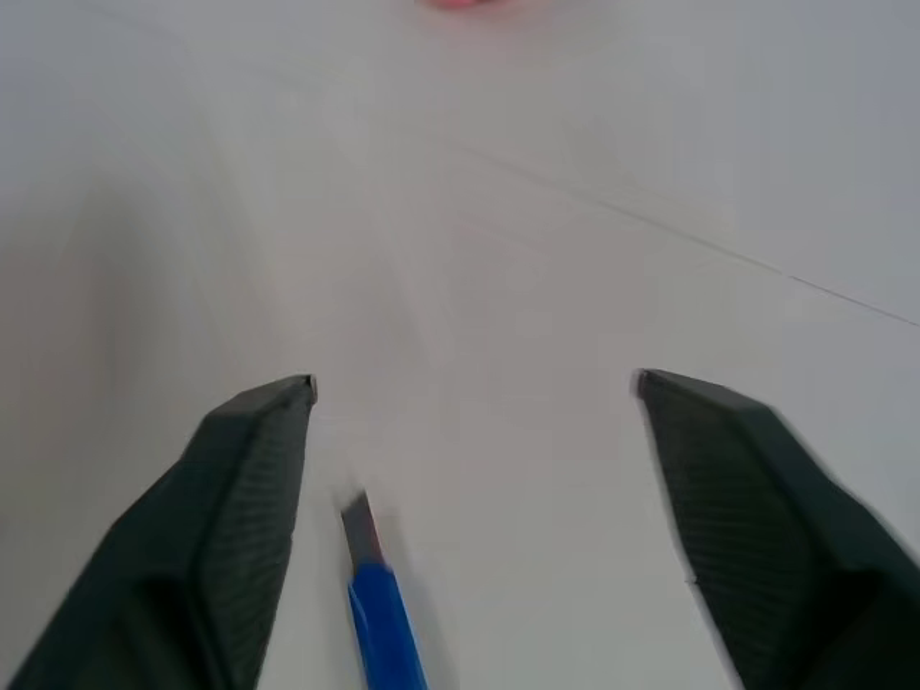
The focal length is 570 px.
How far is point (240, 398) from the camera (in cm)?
8.6
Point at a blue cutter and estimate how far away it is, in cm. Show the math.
Position in the image: (375, 611)
Opposite edges: (350, 603), (400, 590)
Apparent size = √((400 - 350)² + (603 - 590)²) = 52 px
Real size ≈ 1.2 cm
Distance from the camera = focal length · real size / apparent size = 570 · 1.2 / 52 = 13.2 cm
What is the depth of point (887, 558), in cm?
5.8
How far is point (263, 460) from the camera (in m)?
0.073
